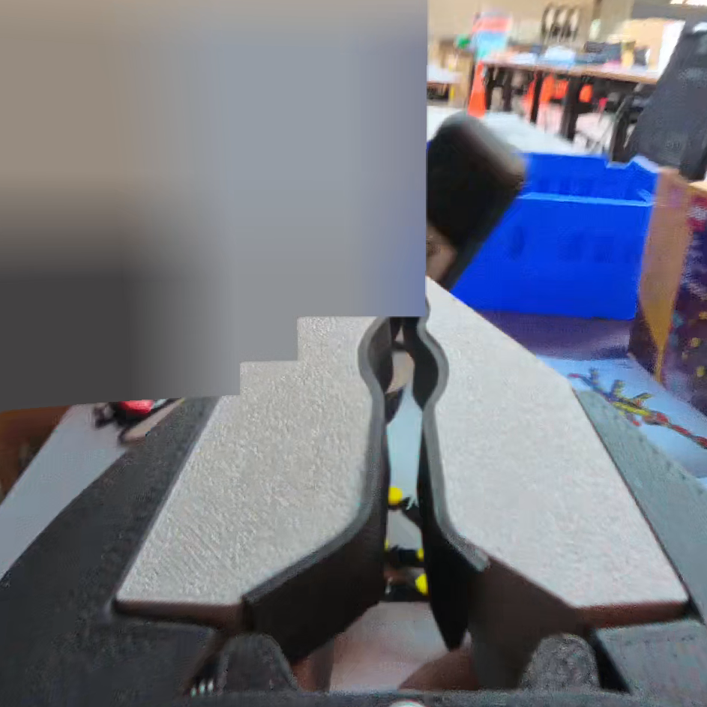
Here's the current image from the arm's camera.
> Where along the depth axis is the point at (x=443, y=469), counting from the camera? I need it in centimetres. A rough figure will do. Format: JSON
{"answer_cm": 8}
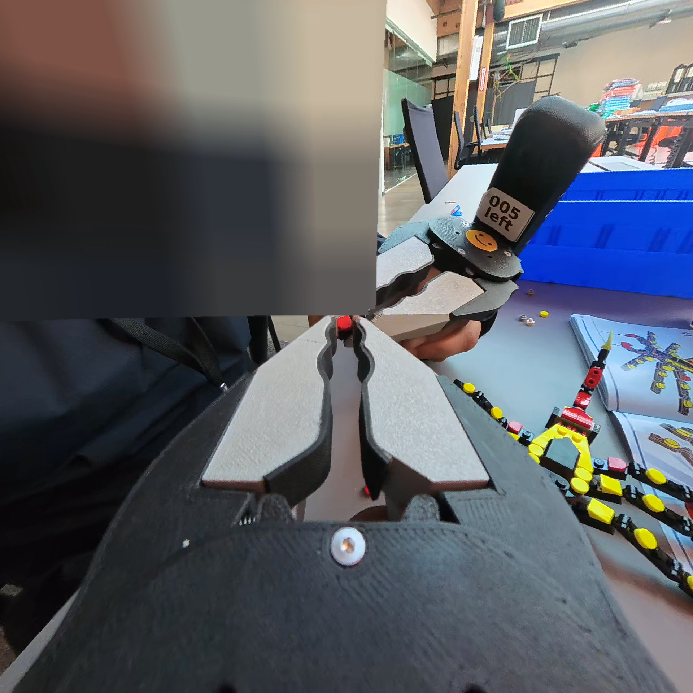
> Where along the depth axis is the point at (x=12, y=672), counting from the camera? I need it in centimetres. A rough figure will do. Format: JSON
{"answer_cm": 14}
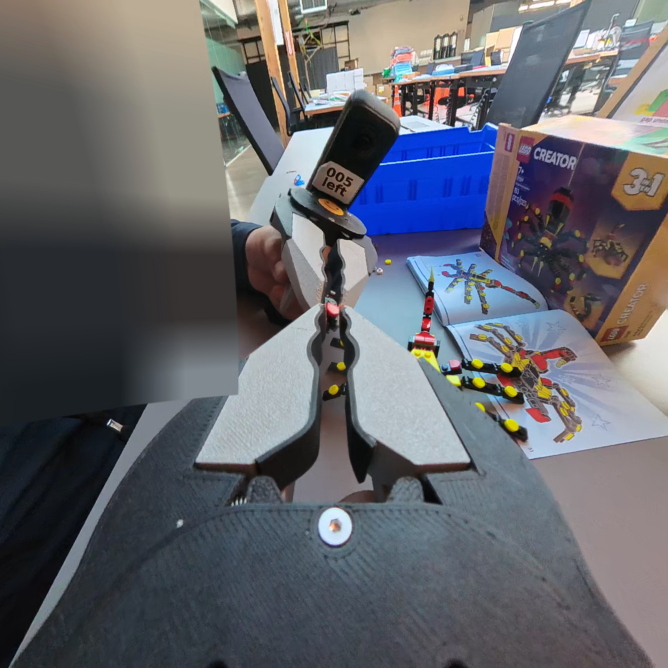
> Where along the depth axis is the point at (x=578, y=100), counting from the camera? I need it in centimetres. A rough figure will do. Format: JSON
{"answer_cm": 405}
